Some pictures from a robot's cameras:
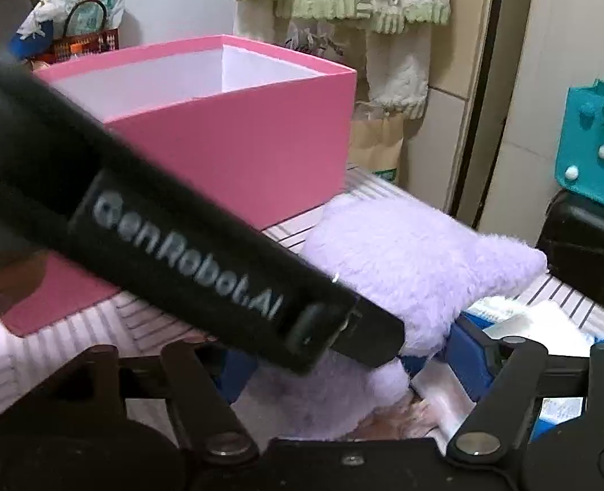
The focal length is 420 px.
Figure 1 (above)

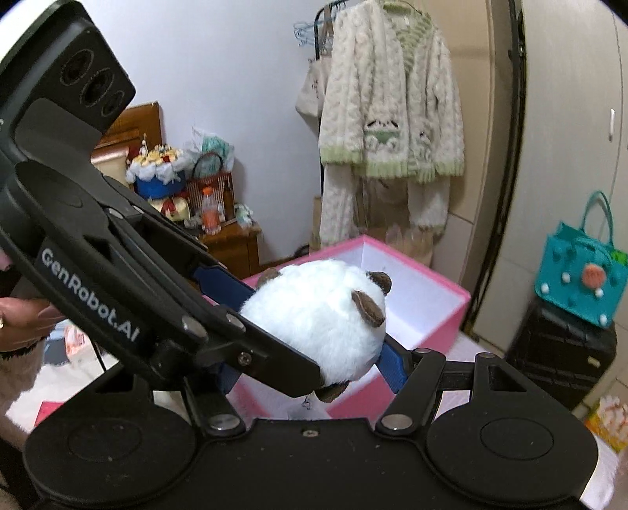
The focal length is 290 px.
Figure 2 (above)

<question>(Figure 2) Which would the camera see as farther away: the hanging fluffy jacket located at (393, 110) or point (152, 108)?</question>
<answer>Point (152, 108).</answer>
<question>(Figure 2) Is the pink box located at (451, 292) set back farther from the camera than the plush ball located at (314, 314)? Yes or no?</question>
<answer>Yes.</answer>
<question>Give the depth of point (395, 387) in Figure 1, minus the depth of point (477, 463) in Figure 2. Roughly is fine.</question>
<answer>10 centimetres.</answer>
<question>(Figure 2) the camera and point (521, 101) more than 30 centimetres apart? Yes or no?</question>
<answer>Yes.</answer>
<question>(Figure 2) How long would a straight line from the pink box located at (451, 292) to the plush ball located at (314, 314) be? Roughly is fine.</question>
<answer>30 centimetres.</answer>
